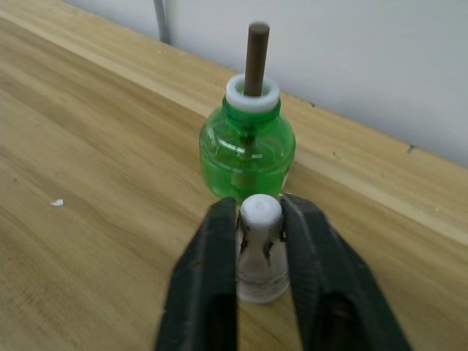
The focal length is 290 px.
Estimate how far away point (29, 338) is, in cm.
10.3
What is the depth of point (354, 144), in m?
0.17
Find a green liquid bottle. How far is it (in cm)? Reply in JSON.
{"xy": [247, 142], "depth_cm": 11.2}
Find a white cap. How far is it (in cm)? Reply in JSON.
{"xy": [265, 102], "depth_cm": 10.0}
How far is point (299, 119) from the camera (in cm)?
18.0
